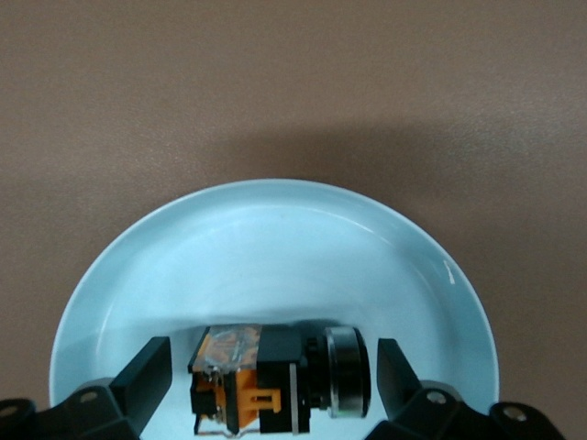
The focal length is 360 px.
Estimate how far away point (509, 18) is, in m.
0.15
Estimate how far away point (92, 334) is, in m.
0.15
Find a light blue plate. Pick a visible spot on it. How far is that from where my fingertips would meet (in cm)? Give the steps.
Where the fingertips would meet: at (274, 358), depth ≈ 16.4 cm
Light blue plate: at (255, 251), depth ≈ 15.0 cm
Forward = object depth - fingertip depth = 15.0 - 16.4 = -1.4 cm
Right of the fingertips ≈ -0.7 cm
Down from the fingertips ≈ -5.1 cm
Distance = sqrt(forward^2 + right^2 + down^2) = sqrt((-1.4)^2 + (-0.7)^2 + (-5.1)^2) = 5.3 cm
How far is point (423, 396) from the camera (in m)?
0.11
